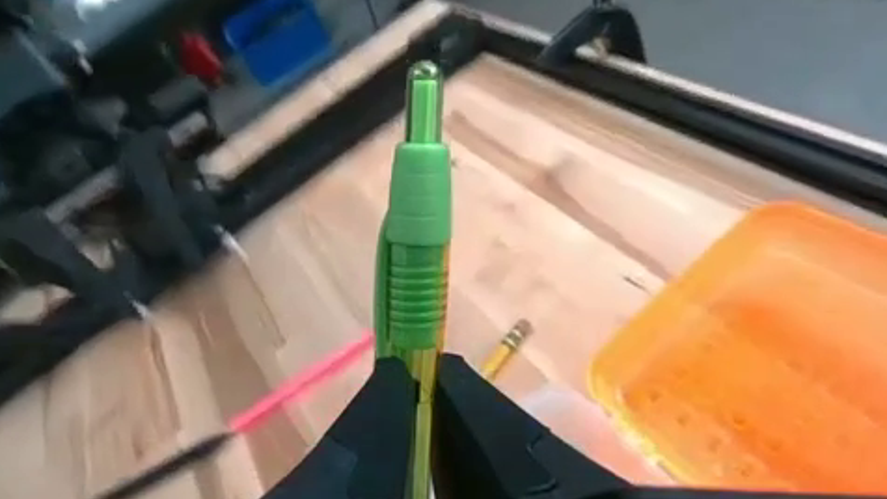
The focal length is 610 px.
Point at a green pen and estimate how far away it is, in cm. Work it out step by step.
Pixel: (414, 220)
Edges: (375, 333), (442, 336)
Size in the image = sqrt((442 - 375)^2 + (336 - 333)^2) = 67 px
Real size ≈ 1.1 cm
Depth = focal length * real size / size in the image = 610 * 1.1 / 67 = 10.0 cm
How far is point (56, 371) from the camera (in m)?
0.580
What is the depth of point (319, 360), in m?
0.429
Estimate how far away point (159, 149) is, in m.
0.333
